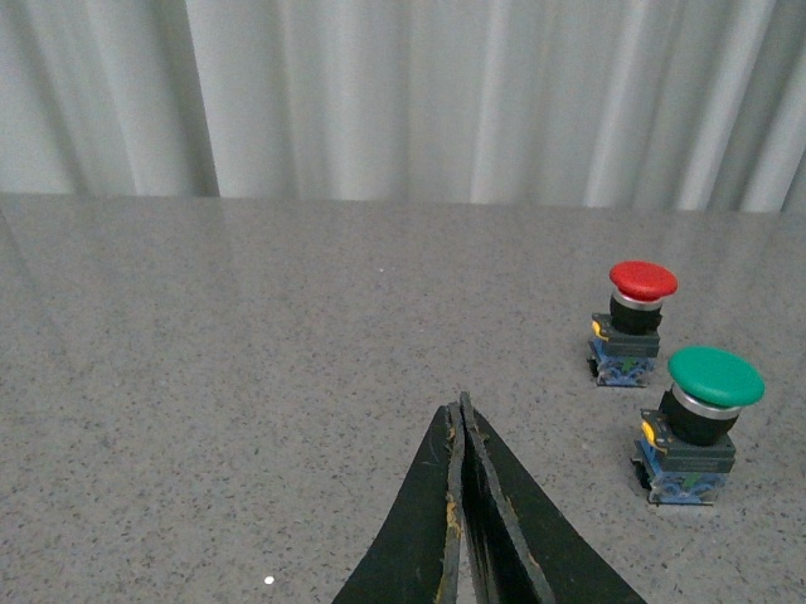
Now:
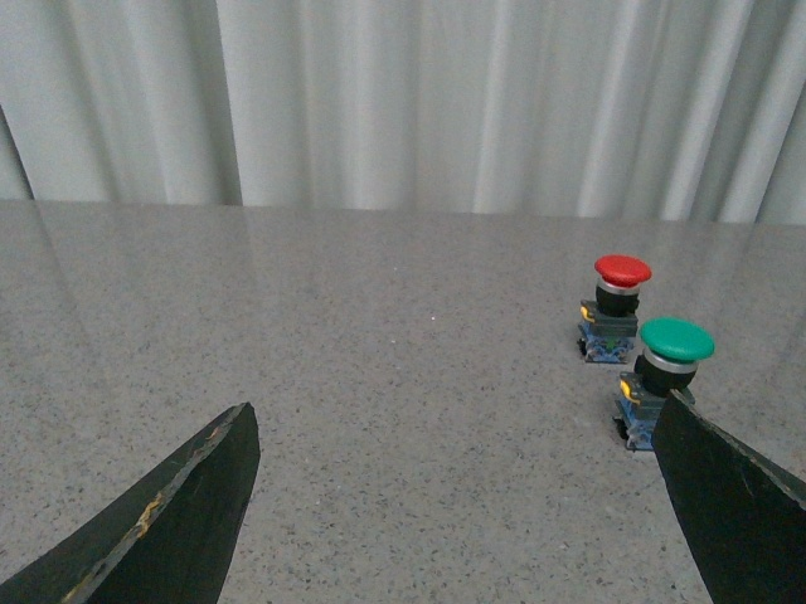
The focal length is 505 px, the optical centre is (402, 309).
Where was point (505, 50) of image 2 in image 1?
[505, 21]
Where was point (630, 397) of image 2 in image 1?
[654, 443]
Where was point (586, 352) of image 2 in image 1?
[597, 374]
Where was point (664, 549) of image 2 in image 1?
out of view
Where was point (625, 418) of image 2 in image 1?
[647, 464]
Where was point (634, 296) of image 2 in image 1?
[655, 311]
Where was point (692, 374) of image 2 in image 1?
[732, 420]
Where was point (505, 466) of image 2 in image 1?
hidden
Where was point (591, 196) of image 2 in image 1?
[600, 185]
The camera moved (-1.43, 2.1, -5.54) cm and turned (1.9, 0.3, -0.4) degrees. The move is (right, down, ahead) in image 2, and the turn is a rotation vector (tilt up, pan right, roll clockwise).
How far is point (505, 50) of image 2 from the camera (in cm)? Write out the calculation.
Match in image 1: (505, 21)
Lens distortion: small
Corrected for the turn = (505, 21) rotated by (-1.9, -0.3, 0.4) degrees = (502, 44)
Disparity in y = 44 − 50 = -6 px, too small to triangulate
Estimated depth ≈ 58.0 cm
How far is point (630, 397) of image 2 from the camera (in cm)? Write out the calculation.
Match in image 1: (654, 443)
Lens distortion: small
Corrected for the turn = (654, 443) rotated by (-1.9, -0.3, 0.4) degrees = (652, 462)
Disparity in y = 462 − 397 = 65 px
Pixels from centre = 462 − 309 = 153 px
Depth = (focal length × move down − pixels from centre × move ahead) ÷ disparity = (505 × 2.1 − 153 × (-5.54)) ÷ 65 = (1060.5 − (-847.62)) ÷ 65 = 1908.12 ÷ 65 = 29.4 cm
